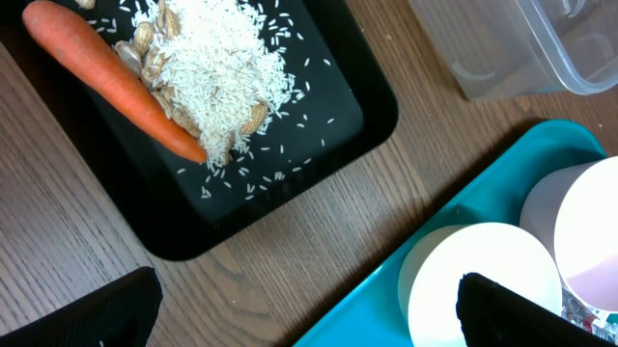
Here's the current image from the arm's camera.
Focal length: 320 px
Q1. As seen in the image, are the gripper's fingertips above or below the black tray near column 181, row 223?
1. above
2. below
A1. 2

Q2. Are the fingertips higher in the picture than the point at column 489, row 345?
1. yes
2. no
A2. 1

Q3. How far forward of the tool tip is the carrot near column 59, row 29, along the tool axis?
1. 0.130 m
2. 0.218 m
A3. 1

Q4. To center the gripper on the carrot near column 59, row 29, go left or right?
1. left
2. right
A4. 1

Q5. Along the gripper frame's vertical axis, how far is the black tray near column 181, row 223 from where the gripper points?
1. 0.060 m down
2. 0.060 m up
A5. 1

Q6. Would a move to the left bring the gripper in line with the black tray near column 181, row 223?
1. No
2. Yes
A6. 2

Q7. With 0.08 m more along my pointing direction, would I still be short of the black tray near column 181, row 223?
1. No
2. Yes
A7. 2

